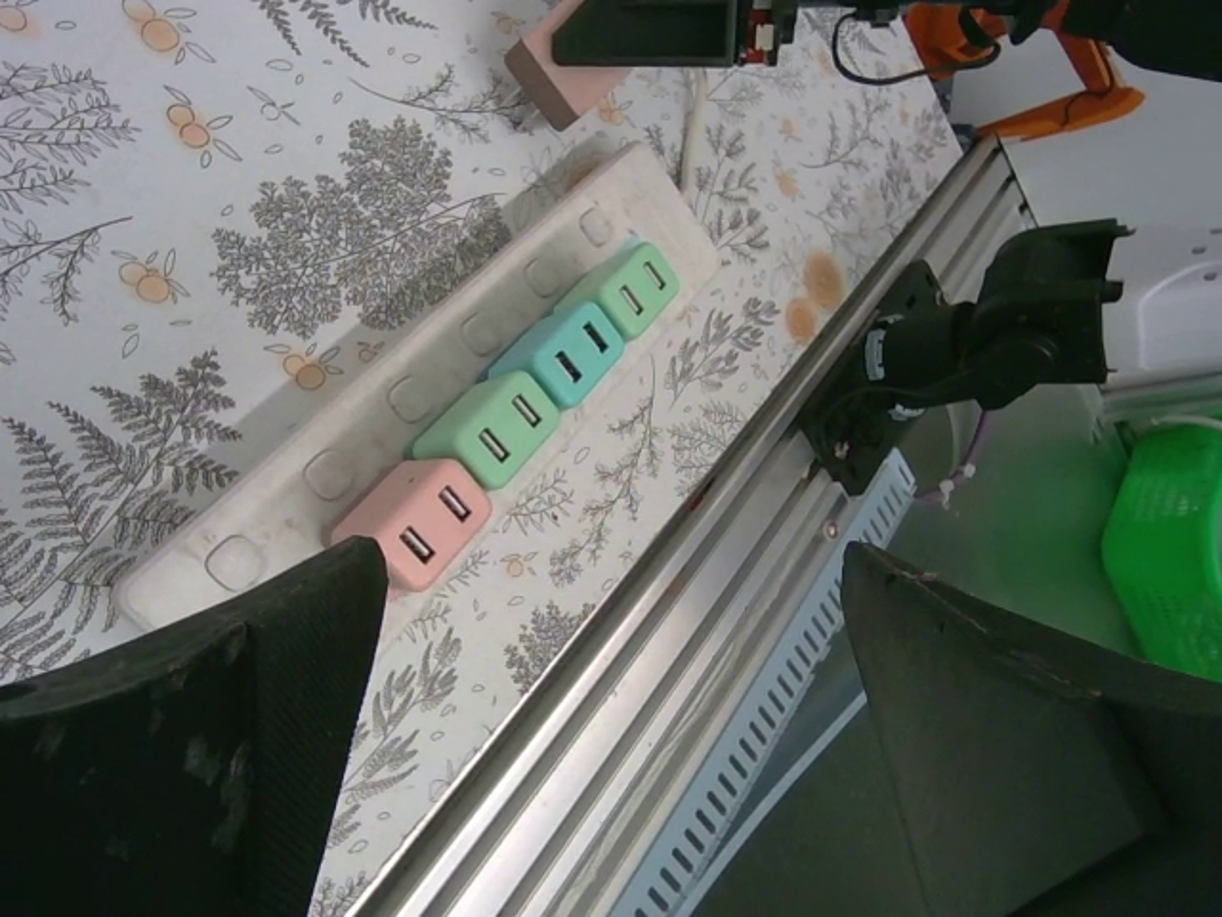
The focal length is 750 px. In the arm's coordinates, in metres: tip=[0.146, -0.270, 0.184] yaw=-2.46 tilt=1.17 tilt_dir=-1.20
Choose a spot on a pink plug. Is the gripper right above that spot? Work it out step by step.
Pink plug: pixel (424, 522)
Going straight down, the gripper lands at: (421, 572)
Gap right in the image ~ 0.001 m
Gap up in the image ~ 0.015 m
Image right, in the arm's axes = (cos(yaw), sin(yaw)) = (cos(-2.46), sin(-2.46)) = (-0.777, -0.630)
Image up, in the arm's axes = (-sin(yaw), cos(yaw)) = (0.630, -0.777)
Move = gap right * image right + gap up * image up = 0.001 * (-0.777, -0.630) + 0.015 * (0.630, -0.777) = (0.009, -0.012) m
Target = tip + move = (0.146, -0.270) + (0.009, -0.012) = (0.155, -0.282) m
Distance to move = sqrt(0.009**2 + (-0.012)**2) = 0.015 m
Lined up (within 0.02 m)? 0.015 < 0.02, so yes
